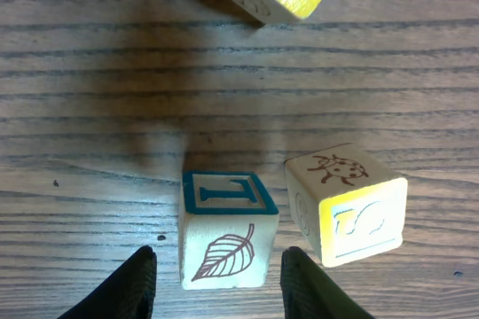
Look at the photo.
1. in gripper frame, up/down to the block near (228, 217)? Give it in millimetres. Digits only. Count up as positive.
20
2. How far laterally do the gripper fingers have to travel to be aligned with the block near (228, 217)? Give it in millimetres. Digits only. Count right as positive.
4
